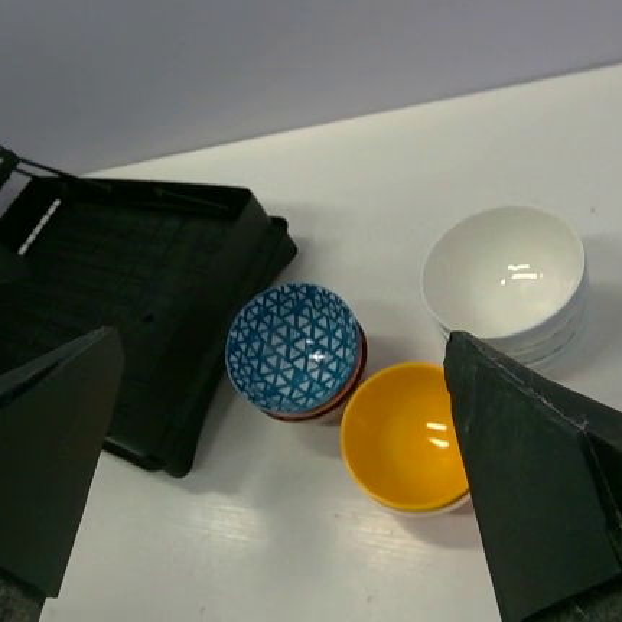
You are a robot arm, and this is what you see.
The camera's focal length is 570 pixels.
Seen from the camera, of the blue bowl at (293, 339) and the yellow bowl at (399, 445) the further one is the blue bowl.
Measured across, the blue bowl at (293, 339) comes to 12 centimeters.
